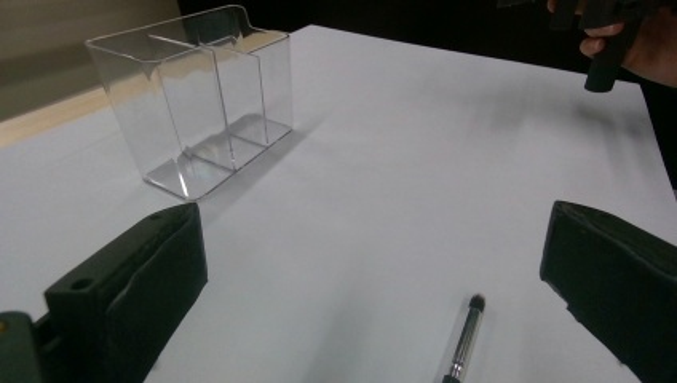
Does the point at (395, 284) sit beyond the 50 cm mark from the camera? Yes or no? no
